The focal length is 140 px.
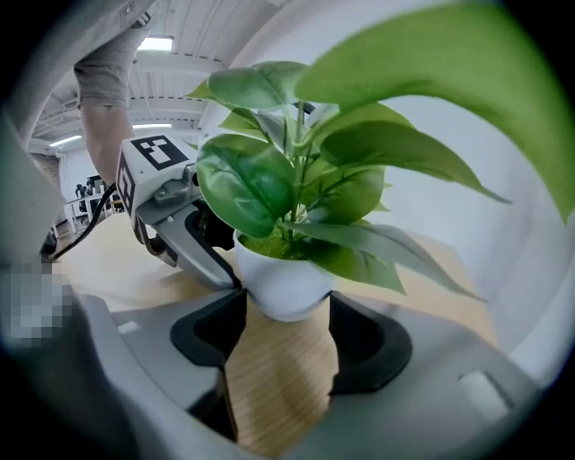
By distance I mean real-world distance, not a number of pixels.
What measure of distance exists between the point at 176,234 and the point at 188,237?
13 millimetres

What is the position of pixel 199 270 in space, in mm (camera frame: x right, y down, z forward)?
(-77, 37, 101)

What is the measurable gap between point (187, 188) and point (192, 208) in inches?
0.91

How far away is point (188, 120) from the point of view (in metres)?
3.055

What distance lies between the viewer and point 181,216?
11.5 centimetres

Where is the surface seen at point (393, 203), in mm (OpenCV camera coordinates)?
(410, -93, 452)

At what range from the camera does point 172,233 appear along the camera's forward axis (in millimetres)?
103

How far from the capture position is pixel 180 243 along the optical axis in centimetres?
10.1

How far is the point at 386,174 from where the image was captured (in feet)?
1.470

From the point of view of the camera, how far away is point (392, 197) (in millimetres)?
451

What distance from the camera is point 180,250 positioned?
0.100m

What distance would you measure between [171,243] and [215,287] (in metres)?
0.058

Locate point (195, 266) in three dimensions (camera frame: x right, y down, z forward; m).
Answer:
(-0.079, 0.033, 0.100)

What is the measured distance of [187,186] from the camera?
122mm

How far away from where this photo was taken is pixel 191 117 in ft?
9.401
